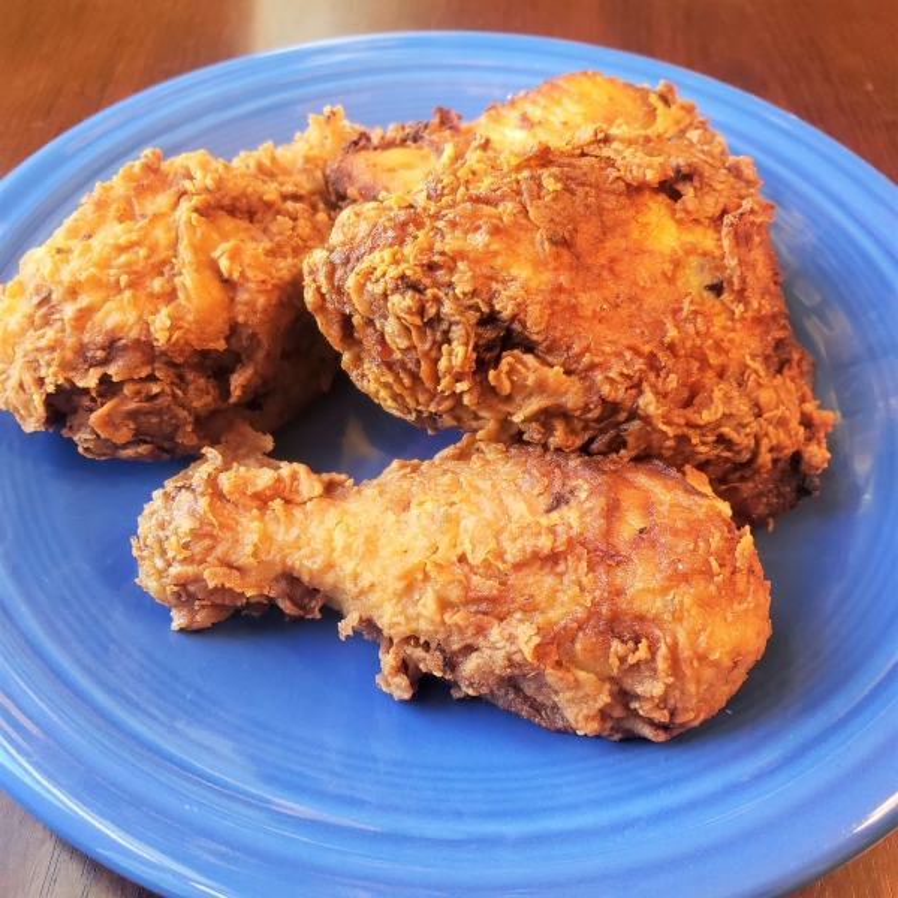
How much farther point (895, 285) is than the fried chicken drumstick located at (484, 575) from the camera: 3 inches.
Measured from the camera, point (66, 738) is 10 inches away.
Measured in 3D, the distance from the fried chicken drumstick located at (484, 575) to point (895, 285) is 6 inches.
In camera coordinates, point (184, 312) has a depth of 11 inches.
